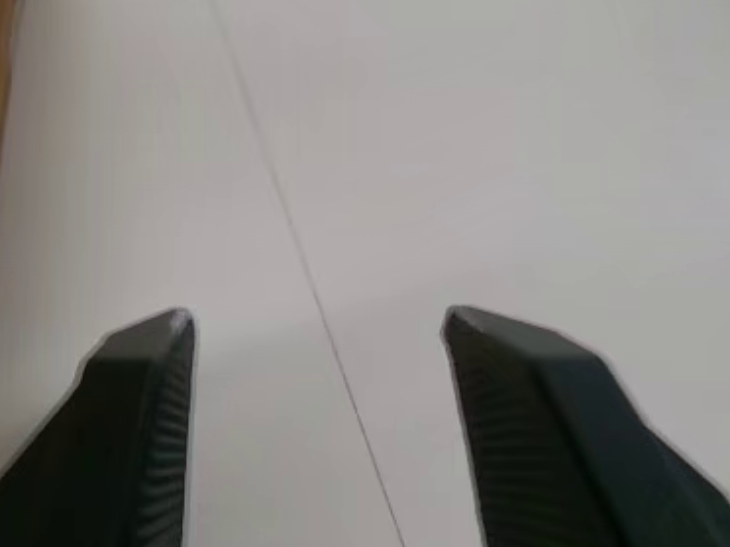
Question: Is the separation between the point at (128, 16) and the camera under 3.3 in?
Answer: No

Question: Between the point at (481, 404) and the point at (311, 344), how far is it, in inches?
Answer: Somewhere around 4.9 in.

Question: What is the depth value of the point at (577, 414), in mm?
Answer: 70 mm.

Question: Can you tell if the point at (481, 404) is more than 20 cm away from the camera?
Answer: No

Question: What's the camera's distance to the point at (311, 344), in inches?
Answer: About 8.3 in from the camera.

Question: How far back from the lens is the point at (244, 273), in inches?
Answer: It's about 8.1 in away.

